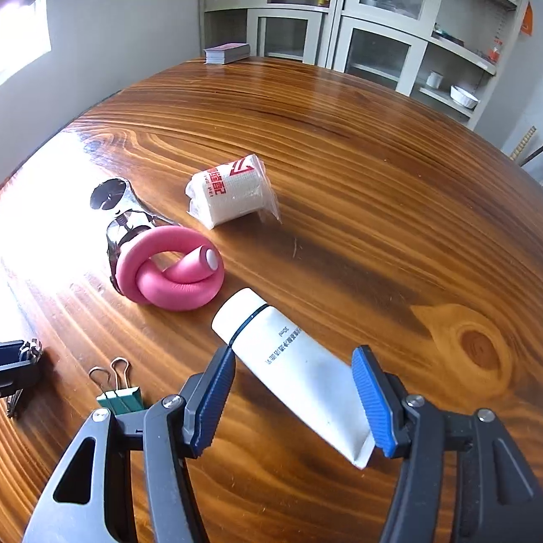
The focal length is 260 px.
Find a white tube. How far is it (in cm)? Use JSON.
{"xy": [294, 367], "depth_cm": 11.6}
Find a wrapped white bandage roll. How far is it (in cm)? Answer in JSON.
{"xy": [231, 191], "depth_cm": 14.3}
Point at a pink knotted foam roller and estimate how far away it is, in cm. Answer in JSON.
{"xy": [168, 271], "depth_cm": 12.6}
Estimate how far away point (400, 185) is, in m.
0.211
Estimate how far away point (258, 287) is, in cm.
15.1
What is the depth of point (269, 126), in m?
0.238
